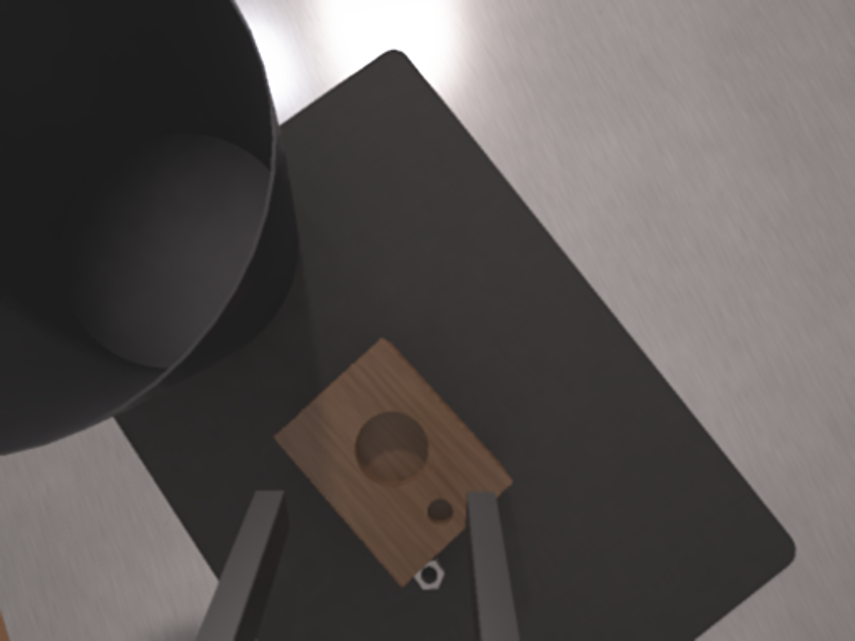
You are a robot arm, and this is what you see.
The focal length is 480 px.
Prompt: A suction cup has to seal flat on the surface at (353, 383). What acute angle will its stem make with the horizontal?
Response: 90°

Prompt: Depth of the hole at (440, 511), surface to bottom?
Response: 1.1 centimetres

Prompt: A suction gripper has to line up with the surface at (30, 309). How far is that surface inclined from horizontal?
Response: 76°

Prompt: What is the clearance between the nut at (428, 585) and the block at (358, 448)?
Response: 0.6 centimetres

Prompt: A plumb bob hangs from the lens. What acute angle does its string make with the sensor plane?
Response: 84°

